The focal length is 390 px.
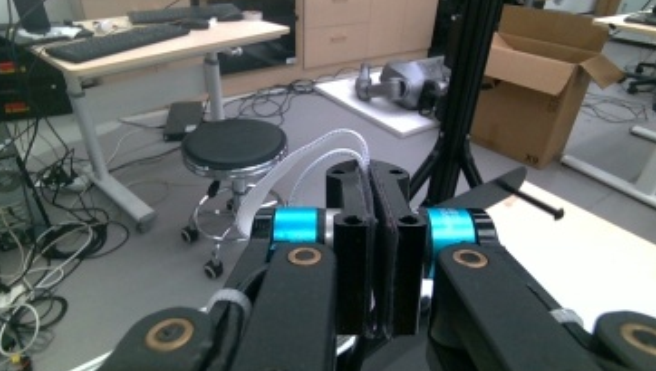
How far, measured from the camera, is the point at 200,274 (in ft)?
4.224

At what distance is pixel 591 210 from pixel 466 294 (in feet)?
6.490

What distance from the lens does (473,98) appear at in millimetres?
1324

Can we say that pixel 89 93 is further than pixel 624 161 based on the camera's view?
No

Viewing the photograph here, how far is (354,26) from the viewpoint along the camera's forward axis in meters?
2.951

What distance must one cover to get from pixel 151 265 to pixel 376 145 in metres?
1.270

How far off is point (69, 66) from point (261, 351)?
4.093ft

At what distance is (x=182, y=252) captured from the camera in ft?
4.488

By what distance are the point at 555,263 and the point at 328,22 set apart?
8.723 ft

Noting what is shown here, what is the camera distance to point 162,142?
203.9 cm

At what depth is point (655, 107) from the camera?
2739 mm

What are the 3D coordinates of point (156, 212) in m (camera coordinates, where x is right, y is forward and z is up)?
(-0.676, 1.548, -0.107)

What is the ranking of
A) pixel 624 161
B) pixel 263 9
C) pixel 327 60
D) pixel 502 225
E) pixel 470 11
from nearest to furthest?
pixel 502 225 < pixel 470 11 < pixel 624 161 < pixel 263 9 < pixel 327 60

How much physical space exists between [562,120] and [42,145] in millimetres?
2535

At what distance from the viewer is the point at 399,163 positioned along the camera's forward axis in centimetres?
197.3

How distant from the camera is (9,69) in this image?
78.96 inches

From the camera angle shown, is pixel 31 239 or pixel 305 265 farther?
pixel 31 239

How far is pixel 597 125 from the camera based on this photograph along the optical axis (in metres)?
2.434

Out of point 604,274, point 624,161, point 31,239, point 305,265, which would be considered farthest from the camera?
point 624,161

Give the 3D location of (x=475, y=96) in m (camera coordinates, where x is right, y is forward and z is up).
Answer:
(0.500, 1.326, 0.301)

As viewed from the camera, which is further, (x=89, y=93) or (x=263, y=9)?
(x=263, y=9)

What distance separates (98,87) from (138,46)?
16.54 inches

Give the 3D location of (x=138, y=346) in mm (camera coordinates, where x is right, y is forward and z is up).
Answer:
(-26, 53, -22)
